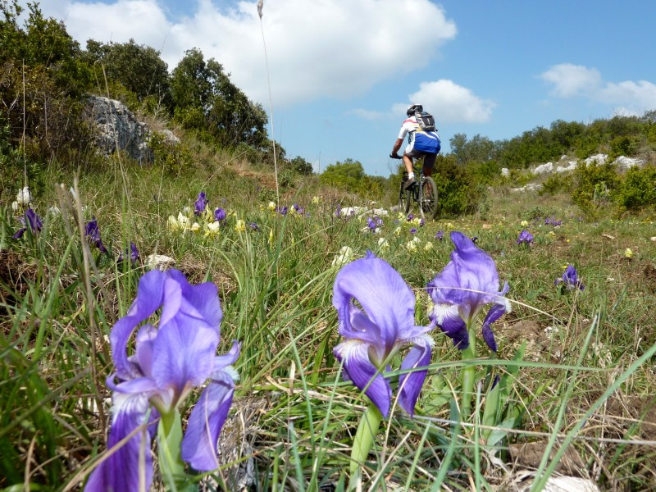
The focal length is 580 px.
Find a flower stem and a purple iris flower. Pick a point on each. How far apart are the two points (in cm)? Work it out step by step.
Flower stem: at (468, 376), depth ≈ 28.5 cm
Purple iris flower: at (379, 331), depth ≈ 25.7 cm
Offset across the image ≈ 5.3 cm
Depth offset = 28.5 - 25.7 = 2.8 cm
Straight-line distance = sqrt(offset across the image^2 + depth offset^2) = sqrt(5.3^2 + 2.8^2) = 6.0 cm
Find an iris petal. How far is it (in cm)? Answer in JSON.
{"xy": [134, 318], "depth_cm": 23.6}
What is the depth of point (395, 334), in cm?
25.7
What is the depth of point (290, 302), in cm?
37.1
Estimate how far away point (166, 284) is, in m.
0.237
